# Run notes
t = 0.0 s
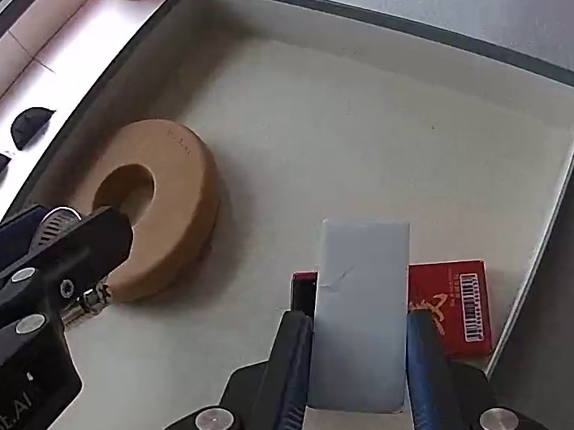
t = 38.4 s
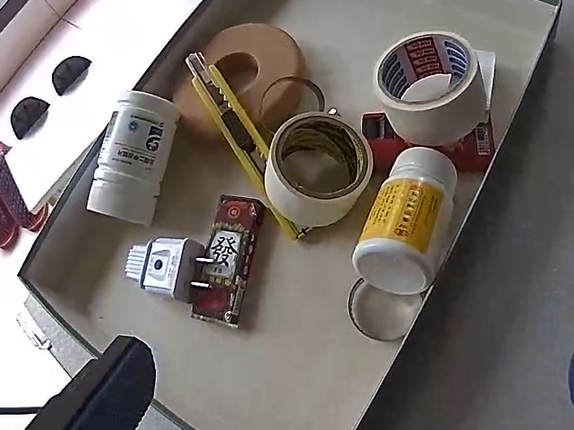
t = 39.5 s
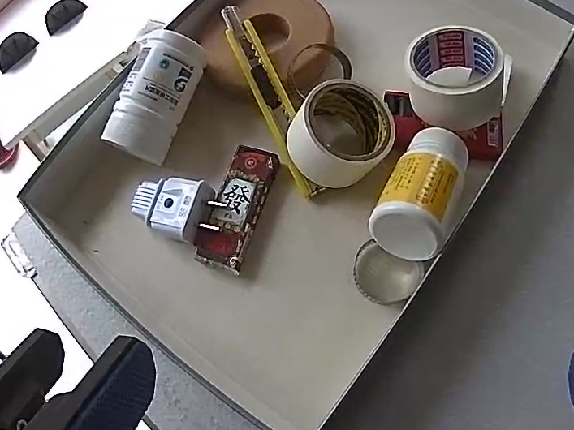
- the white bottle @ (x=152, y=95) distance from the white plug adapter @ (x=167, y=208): 6 centimeters
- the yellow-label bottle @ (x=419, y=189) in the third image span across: 3 centimeters
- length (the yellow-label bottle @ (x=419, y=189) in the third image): 7 centimeters
